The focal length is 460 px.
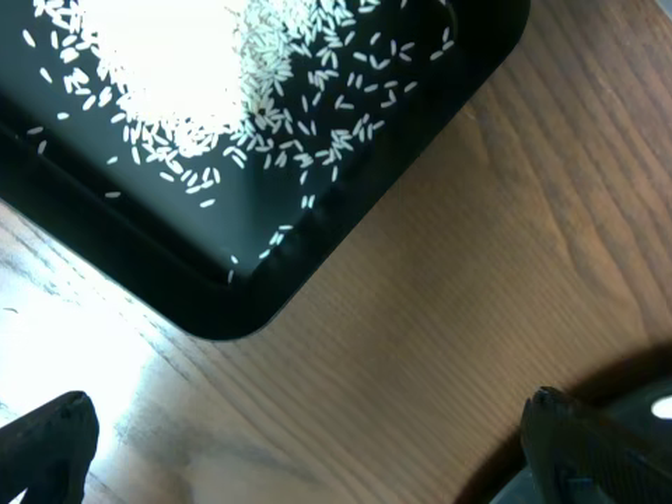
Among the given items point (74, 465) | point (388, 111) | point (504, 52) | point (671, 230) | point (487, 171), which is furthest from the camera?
point (671, 230)

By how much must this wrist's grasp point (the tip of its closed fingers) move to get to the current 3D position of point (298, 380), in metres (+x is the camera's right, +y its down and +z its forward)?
(-0.013, 0.032, 0.139)

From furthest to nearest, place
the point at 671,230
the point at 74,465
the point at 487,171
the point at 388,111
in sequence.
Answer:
the point at 671,230
the point at 487,171
the point at 388,111
the point at 74,465

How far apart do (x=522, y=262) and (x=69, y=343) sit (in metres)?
0.23

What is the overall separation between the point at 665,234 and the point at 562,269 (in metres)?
0.06

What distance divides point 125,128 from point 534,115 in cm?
18.9

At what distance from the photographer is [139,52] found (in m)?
0.18

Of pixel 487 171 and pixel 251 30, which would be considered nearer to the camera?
pixel 251 30

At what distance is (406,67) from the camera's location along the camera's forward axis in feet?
0.67

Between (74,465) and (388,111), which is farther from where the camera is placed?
(388,111)

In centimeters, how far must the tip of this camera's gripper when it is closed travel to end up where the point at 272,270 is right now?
11.3

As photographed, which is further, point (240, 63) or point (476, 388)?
point (476, 388)

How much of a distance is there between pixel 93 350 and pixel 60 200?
0.07 meters

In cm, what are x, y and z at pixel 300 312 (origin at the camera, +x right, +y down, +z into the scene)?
(-1.8, 3.0, 22.5)

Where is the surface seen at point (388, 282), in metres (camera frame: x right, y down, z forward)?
(0.026, 0.015, 0.231)

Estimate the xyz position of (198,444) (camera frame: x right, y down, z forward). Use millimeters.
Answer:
(-72, 100, 232)

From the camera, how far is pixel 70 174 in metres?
0.18

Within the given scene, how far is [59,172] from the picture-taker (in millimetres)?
183

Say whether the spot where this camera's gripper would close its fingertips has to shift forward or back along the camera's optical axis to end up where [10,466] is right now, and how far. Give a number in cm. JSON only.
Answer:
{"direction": "back", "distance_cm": 2.9}

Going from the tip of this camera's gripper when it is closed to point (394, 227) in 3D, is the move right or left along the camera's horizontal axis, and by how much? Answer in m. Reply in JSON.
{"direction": "right", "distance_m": 0.034}

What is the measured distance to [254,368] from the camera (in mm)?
228

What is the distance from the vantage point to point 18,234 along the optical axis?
0.19 meters

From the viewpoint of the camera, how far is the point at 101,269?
0.16 m

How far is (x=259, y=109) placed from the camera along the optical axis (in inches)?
7.64

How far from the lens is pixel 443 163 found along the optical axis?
22.1cm

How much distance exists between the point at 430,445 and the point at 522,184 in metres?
0.15

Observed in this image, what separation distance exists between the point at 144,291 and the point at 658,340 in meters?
0.28
